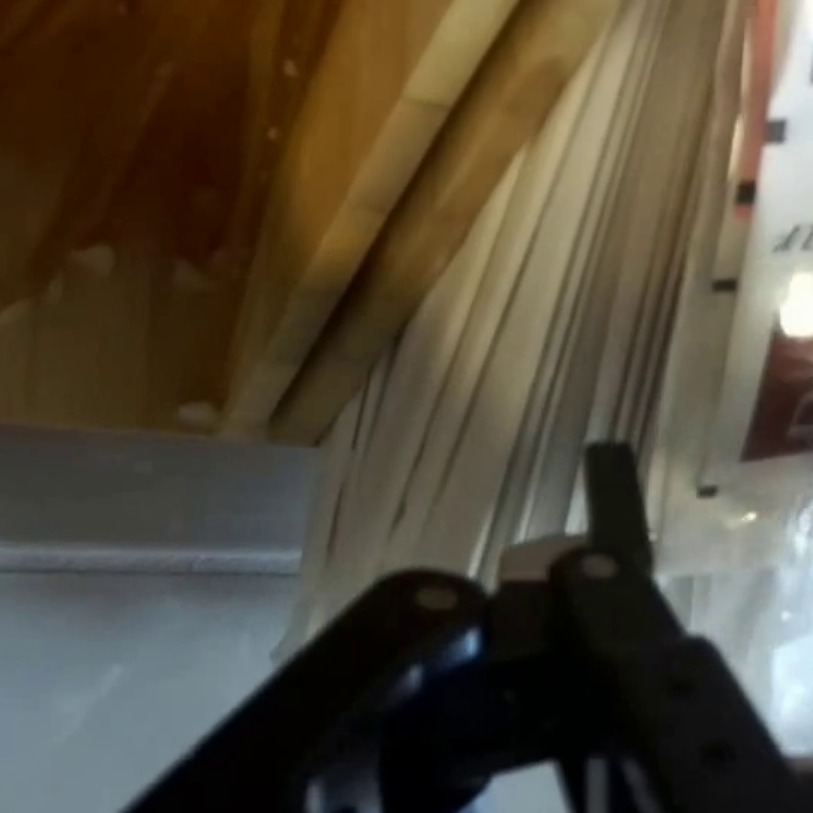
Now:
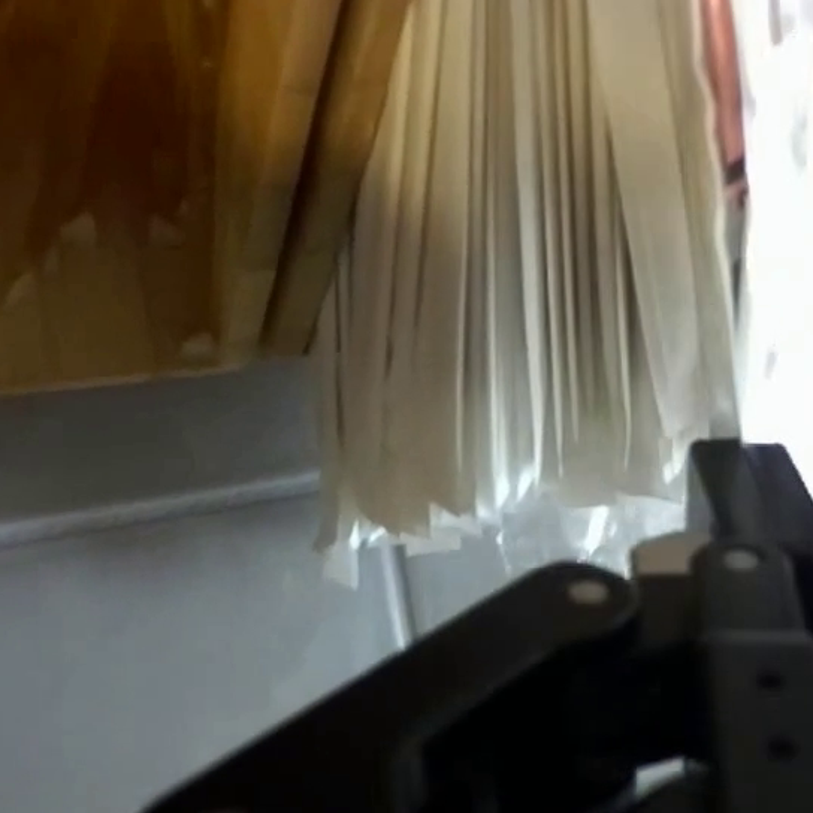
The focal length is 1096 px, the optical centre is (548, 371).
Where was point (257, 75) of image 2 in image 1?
[327, 166]
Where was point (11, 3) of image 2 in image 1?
[65, 11]
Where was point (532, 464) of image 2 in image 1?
hidden
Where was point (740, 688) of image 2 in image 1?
on the gripper
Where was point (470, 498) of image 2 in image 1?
hidden
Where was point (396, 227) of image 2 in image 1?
[442, 380]
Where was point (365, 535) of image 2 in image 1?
hidden
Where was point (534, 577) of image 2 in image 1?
on the gripper
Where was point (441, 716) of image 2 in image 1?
on the gripper
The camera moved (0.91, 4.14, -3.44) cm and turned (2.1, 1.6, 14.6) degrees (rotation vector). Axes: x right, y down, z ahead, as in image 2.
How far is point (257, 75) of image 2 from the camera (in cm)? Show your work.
Same point in image 1: (327, 166)
Lens distortion: small
With the camera's turn undone = (327, 166) rotated by (-2.1, -1.6, -14.6) degrees = (257, 272)
Shift in y = 272 - 75 = 197 px
Pixels from centre = 272 - 371 = -99 px
Depth = (focal length * move down - pixels from centre * move ahead) / shift = (1096 * 4.14 - (-99) * (-3.44)) / 197 = (4537.44 - 340.56) / 197 = 4196.88 / 197 = 21.3 cm
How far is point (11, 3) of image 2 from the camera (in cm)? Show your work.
Same point in image 1: (65, 11)
Lens distortion: small
With the camera's turn undone = (65, 11) rotated by (-2.1, -1.6, -14.6) degrees = (-38, 187)
Shift in y = 187 - 3 = 184 px
Pixels from centre = 187 - 371 = -184 px
Depth = (focal length * move down - pixels from centre * move ahead) / shift = (1096 * 4.14 - (-184) * (-3.44)) / 184 = (4537.44 - 632.96) / 184 = 3904.48 / 184 = 21.2 cm
